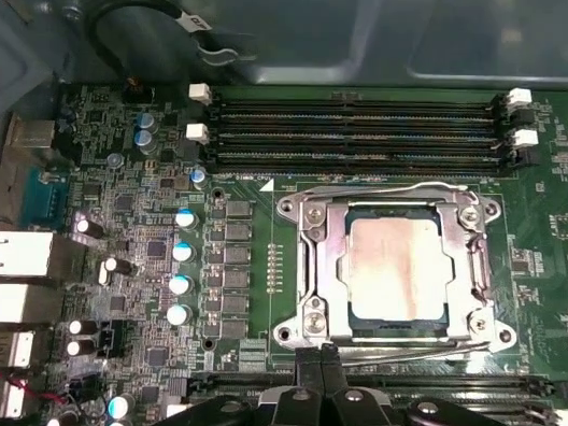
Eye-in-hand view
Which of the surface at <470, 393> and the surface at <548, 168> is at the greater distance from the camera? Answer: The surface at <548, 168>
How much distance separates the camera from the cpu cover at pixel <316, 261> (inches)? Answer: 7.3 inches
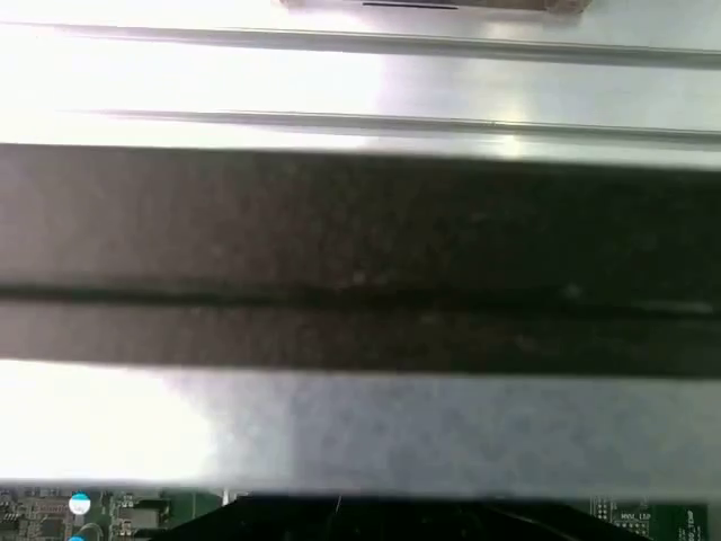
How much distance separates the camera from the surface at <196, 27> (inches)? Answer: 8.0 inches
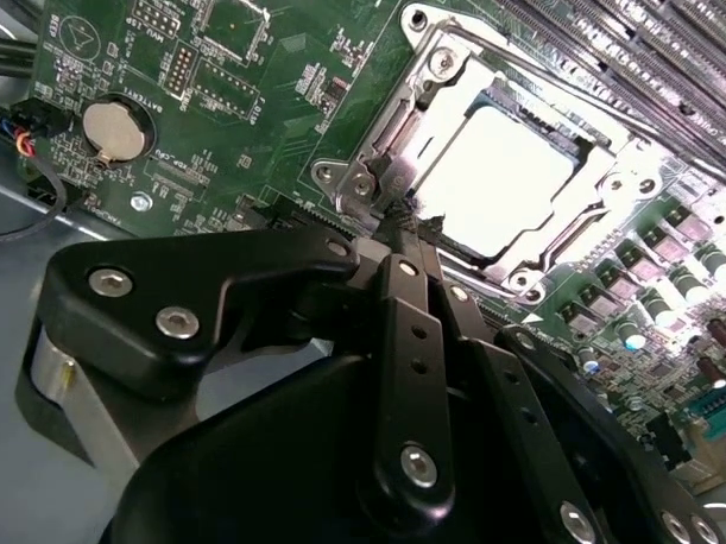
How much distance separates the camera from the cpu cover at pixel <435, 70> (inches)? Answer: 5.3 inches
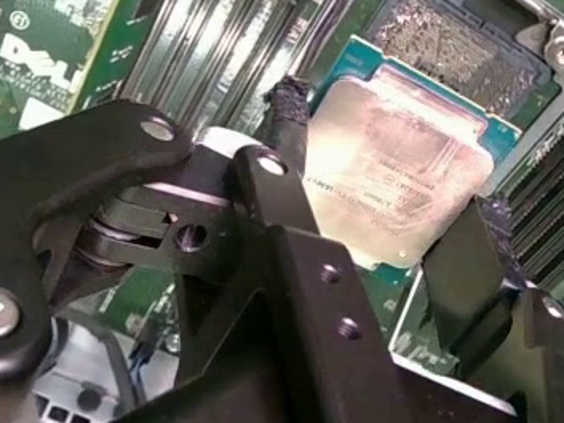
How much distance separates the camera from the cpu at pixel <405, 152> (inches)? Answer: 5.5 inches
